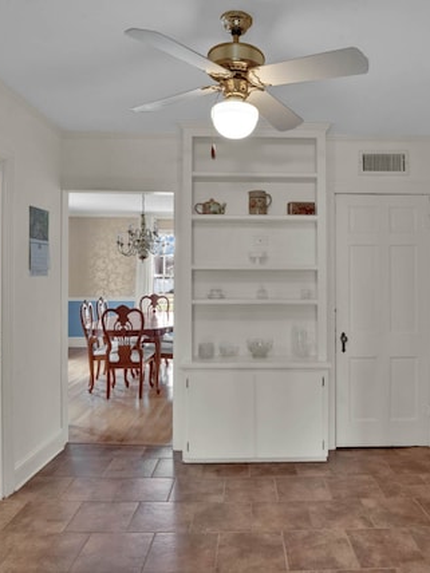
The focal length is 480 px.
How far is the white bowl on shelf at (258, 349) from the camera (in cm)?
370.1
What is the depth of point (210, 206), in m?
3.744
